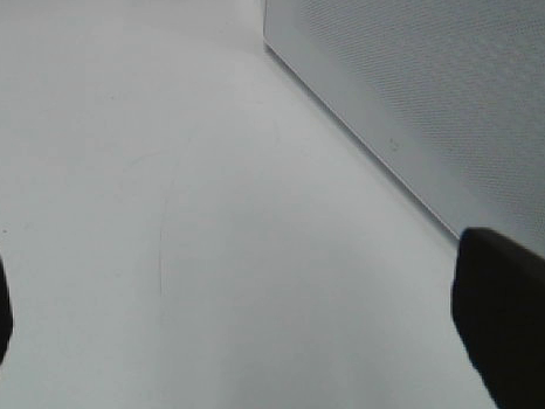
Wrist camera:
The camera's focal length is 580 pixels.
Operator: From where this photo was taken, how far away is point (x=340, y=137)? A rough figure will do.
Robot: Somewhere near 0.48 meters.
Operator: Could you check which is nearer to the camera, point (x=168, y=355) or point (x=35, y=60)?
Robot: Point (x=168, y=355), I think.
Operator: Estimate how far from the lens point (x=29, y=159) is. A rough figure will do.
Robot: Maybe 0.45 meters.
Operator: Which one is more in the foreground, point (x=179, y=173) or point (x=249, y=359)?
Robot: It's point (x=249, y=359).
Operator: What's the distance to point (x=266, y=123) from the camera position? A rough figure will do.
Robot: I'd say 0.48 meters.
